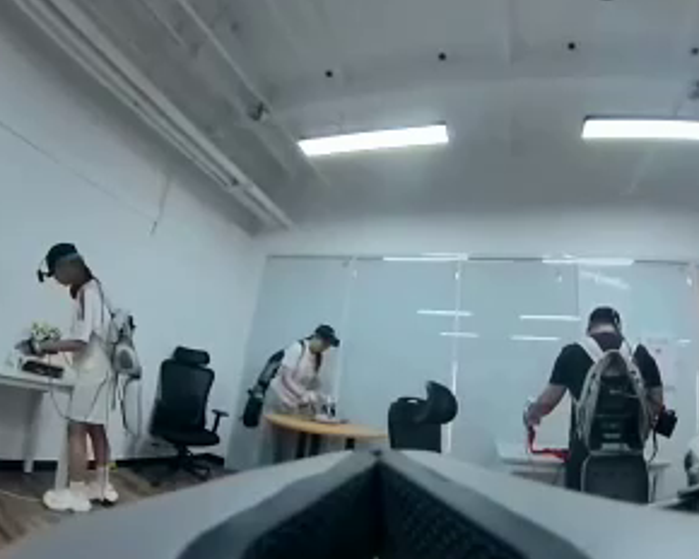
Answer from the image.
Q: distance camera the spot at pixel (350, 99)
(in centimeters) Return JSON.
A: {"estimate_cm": 290}
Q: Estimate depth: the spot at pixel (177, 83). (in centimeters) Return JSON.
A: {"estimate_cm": 280}
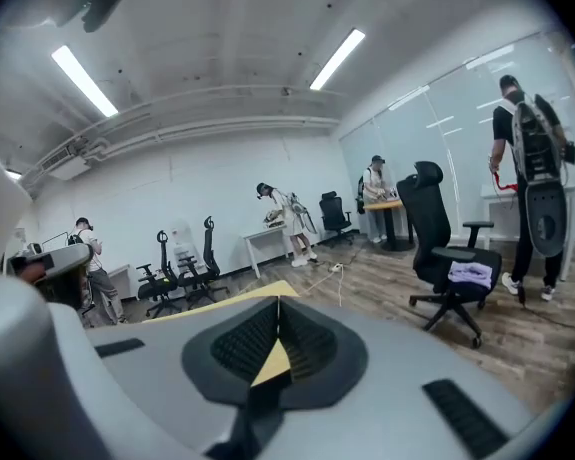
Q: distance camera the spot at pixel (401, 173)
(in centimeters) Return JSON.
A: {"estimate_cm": 215}
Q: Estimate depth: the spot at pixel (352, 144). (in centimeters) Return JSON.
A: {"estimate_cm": 284}
